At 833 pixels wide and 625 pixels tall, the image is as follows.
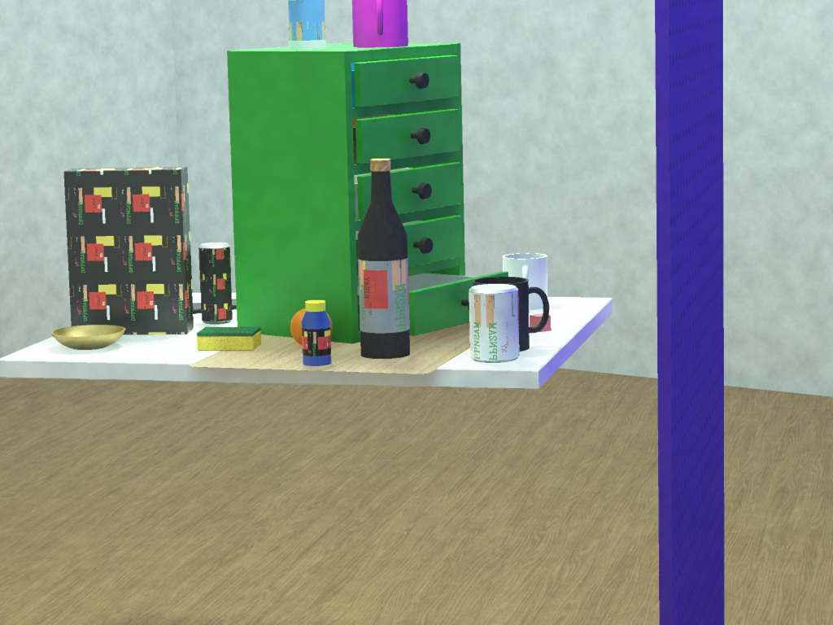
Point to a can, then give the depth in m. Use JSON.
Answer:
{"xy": [494, 323], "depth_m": 3.288}

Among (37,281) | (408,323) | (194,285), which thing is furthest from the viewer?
(194,285)

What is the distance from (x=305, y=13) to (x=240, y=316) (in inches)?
20.07

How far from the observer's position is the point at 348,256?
3.481m

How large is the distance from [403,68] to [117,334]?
2.043ft

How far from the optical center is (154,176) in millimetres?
3596

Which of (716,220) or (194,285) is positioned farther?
(194,285)

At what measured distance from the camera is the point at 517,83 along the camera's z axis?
22.265 feet

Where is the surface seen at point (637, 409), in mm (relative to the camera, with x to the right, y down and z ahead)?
(618, 272, 6170)

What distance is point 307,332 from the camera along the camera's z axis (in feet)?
10.845

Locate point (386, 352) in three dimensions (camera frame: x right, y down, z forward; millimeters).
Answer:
(-45, 61, 3355)

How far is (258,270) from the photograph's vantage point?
11.805ft

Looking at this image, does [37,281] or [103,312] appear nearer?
[103,312]

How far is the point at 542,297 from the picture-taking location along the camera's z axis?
3431 millimetres

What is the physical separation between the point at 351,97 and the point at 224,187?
13.645 feet

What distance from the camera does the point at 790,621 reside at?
13.644 feet

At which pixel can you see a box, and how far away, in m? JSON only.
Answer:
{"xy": [129, 248], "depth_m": 3.619}

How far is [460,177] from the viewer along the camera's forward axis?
3.705m

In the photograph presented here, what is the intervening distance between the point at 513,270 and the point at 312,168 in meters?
0.473
